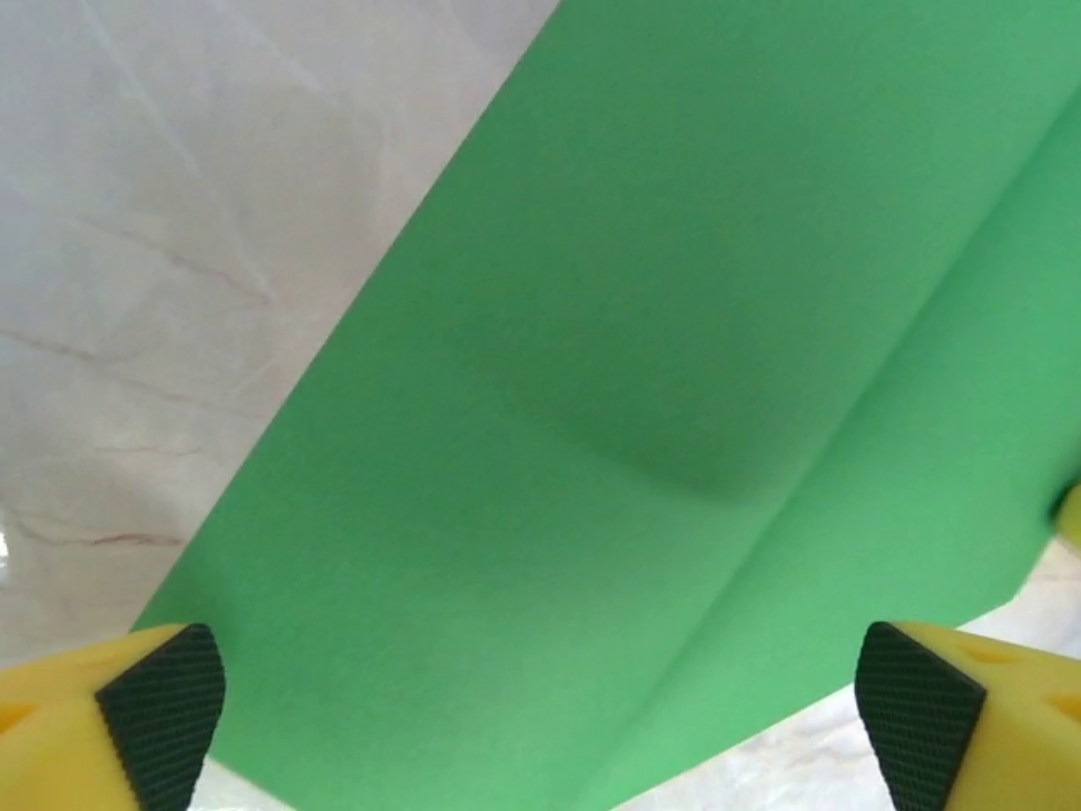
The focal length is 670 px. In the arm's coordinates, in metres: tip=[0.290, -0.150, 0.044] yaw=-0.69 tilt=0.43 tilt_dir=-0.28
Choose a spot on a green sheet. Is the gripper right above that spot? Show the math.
Green sheet: at (700, 389)
Going straight down, the gripper lands at: (479, 573)
Error right in the image ~ 0.041 m
Error up in the image ~ 0.029 m
Image right, in the arm's axes = (cos(yaw), sin(yaw)) = (cos(-0.69), sin(-0.69)) = (0.771, -0.637)
Image up, in the arm's axes = (-sin(yaw), cos(yaw)) = (0.637, 0.771)
Move = error right * image right + error up * image up = 0.041 * (0.771, -0.637) + 0.029 * (0.637, 0.771) = (0.050, -0.004) m
Target = tip + move = (0.290, -0.150) + (0.050, -0.004) = (0.340, -0.154) m
Distance to move = sqrt(0.050**2 + (-0.004)**2) = 0.050 m
Lined up (within 0.02 m)? 0.050 >= 0.02, so no
